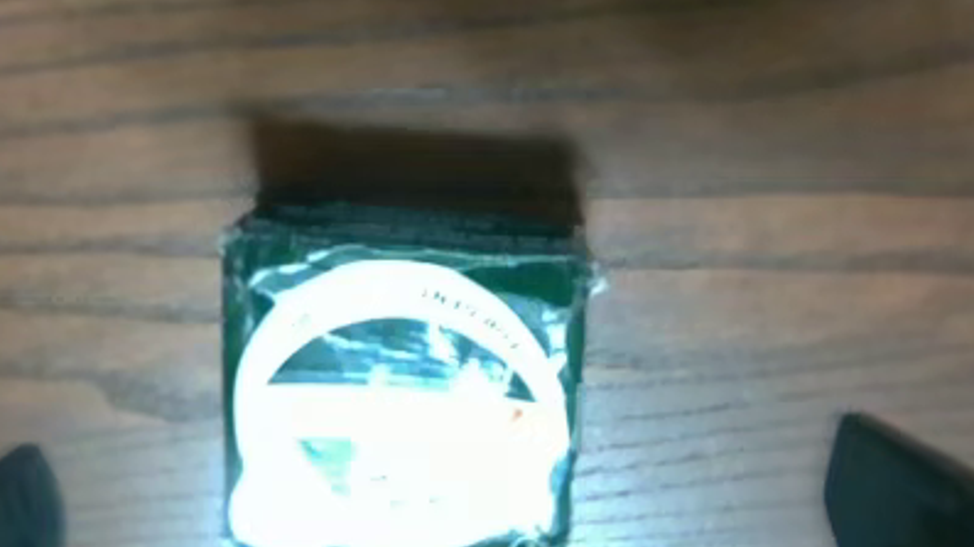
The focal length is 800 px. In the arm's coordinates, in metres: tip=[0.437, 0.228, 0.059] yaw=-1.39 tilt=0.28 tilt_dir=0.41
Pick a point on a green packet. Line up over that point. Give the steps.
Green packet: at (398, 310)
Spot straight below the gripper: (437, 384)
Error right in the picture ≈ -0.007 m
Error up in the picture ≈ 0.012 m
Picture right, in the arm's axes = (cos(yaw), sin(yaw)) = (cos(-1.39), sin(-1.39)) = (0.180, -0.984)
Picture up, in the arm's axes = (-sin(yaw), cos(yaw)) = (0.984, 0.180)
Move = error right · picture right + error up · picture up = -0.007 · (0.180, -0.984) + 0.012 · (0.984, 0.180) = (0.011, 0.009) m
Goal = tip + move = (0.437, 0.228) + (0.011, 0.009) = (0.448, 0.237) m
Length of the move = √(0.011² + 0.009²) = 0.014 m
Lined up to begin with (within 0.02 m)? 0.014 < 0.02, so yes
